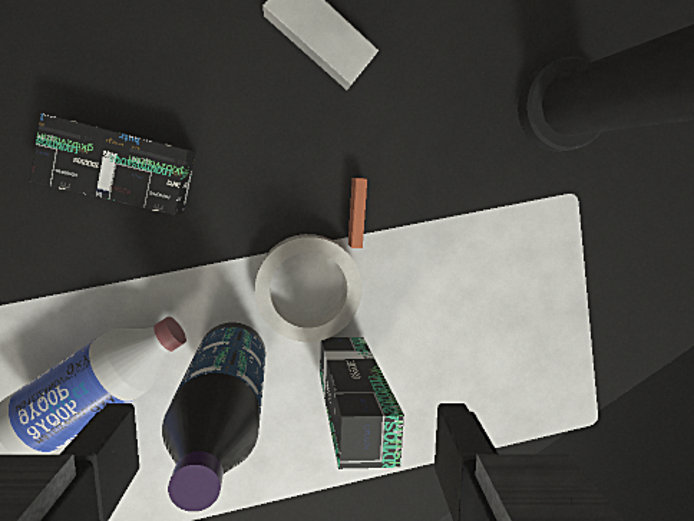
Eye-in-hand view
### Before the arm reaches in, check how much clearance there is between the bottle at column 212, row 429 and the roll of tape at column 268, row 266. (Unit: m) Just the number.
0.02

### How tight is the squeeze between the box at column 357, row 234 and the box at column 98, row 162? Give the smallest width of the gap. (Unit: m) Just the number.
0.15

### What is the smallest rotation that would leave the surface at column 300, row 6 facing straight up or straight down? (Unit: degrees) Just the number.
0

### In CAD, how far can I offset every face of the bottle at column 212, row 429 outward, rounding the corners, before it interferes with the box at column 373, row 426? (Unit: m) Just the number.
0.06

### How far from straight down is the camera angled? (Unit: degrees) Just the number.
13

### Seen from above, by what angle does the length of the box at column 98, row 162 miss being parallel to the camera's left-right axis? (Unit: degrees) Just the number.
14

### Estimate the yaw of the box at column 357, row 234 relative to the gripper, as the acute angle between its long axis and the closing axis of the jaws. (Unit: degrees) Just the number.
87

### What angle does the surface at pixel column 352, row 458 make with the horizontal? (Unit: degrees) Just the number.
0

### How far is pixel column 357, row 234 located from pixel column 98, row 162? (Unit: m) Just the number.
0.24

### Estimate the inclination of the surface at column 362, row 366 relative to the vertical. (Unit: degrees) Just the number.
0

